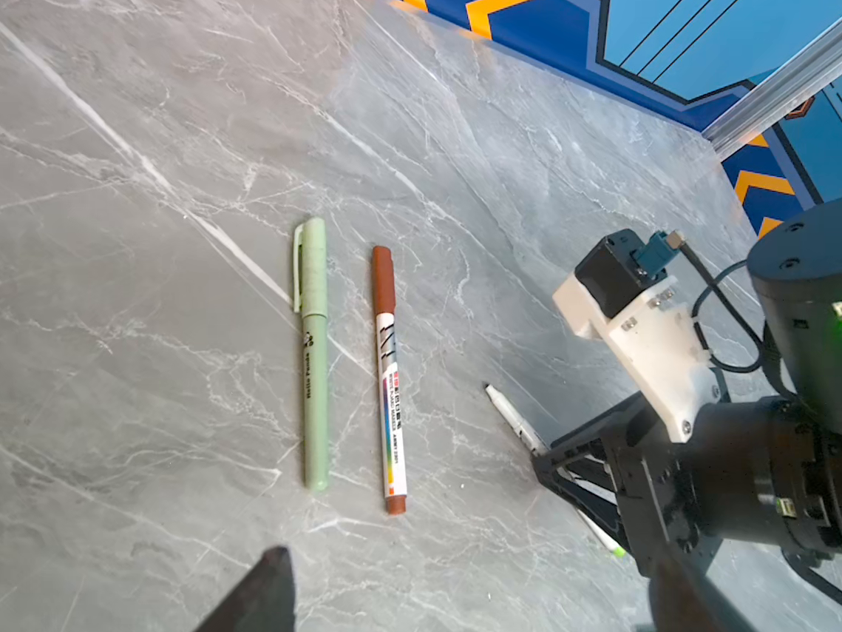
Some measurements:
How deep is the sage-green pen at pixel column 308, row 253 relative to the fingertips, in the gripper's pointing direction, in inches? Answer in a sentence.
Depth-wise, along the approach, the sage-green pen at pixel column 308, row 253 lies in front of the fingers by 7.5 in.
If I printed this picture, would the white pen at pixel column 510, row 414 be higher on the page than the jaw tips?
Yes.
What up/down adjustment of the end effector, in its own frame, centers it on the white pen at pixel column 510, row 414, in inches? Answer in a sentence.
The up/down move of the end effector in its own frame that lines it up with the white pen at pixel column 510, row 414 is 4.5 in down.
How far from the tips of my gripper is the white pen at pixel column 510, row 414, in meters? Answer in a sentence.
The distance from the fingertips to the white pen at pixel column 510, row 414 is 0.215 m.
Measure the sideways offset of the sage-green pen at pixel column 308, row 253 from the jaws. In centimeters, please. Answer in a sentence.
With respect to the gripper tips, the lateral displacement of the sage-green pen at pixel column 308, row 253 is 9.3 cm left.
